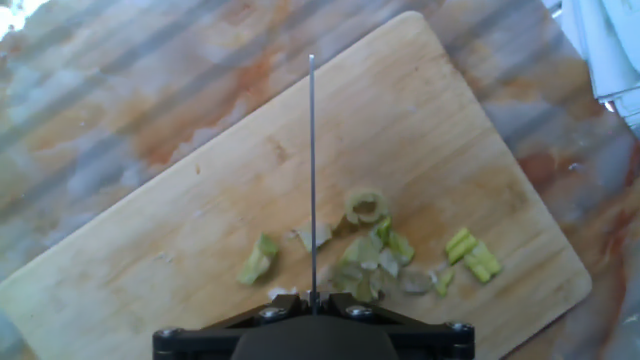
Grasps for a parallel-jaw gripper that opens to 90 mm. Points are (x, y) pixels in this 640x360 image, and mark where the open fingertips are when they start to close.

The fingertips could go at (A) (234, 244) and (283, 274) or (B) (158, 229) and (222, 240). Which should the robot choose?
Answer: A

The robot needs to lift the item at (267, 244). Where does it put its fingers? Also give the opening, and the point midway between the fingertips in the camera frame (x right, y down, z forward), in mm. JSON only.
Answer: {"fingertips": [[233, 247], [283, 273]], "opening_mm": 37, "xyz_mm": [-42, 55, 295]}

